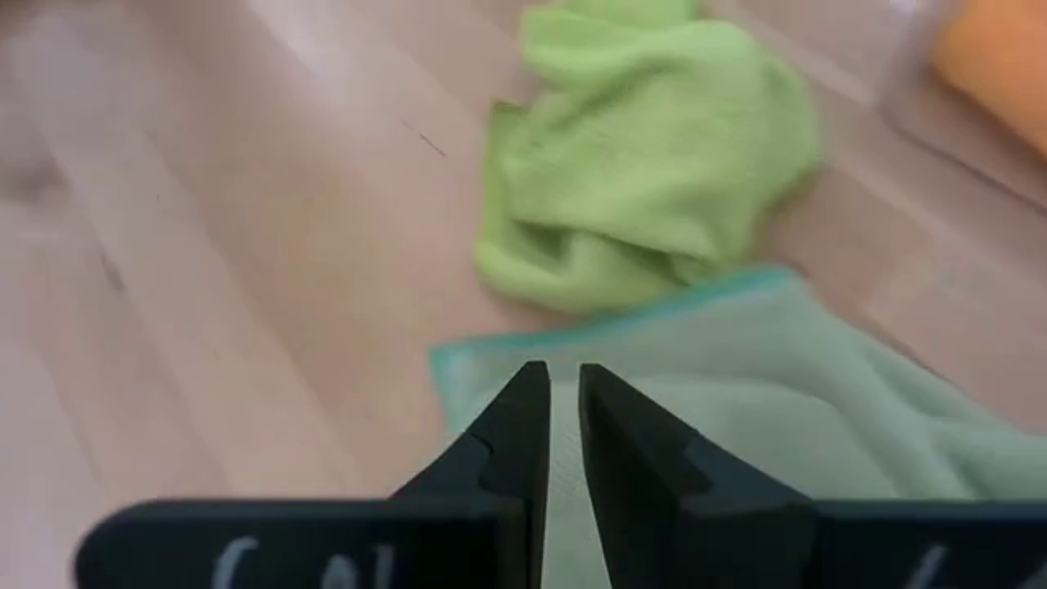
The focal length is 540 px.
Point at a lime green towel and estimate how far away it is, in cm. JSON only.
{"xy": [638, 169], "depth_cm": 19.8}
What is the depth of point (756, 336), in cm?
17.4
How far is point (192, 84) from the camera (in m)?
0.316
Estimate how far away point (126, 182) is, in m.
0.292
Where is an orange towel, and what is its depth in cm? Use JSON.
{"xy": [990, 54], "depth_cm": 21.6}
